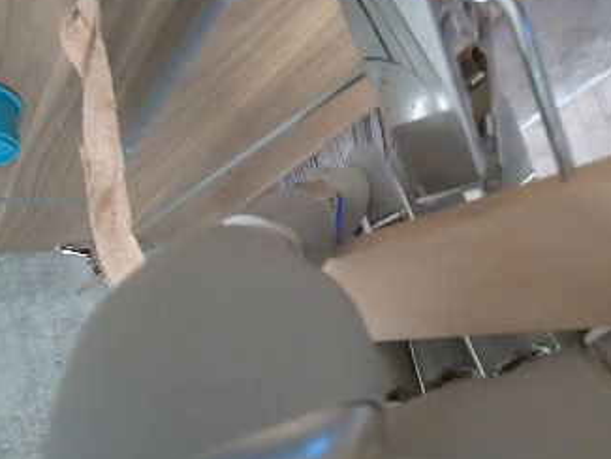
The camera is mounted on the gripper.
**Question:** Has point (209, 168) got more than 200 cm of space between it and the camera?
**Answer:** no

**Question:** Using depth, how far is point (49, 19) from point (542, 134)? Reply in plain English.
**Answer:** The distance from point (49, 19) to point (542, 134) is 43.6 cm.

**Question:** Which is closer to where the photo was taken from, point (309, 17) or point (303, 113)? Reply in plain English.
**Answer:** In this photo, of point (309, 17) and point (303, 113), the one closer to the camera is point (309, 17).

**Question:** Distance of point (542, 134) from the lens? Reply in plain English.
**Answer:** Point (542, 134) appears at a camera distance of 41.3 cm.

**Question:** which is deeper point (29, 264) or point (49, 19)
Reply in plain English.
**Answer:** Ranking point (29, 264) and point (49, 19) by depth, the farther comes out as point (29, 264).

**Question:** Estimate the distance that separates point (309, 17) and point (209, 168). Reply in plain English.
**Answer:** The straight-line distance between point (309, 17) and point (209, 168) is 31.0 cm.

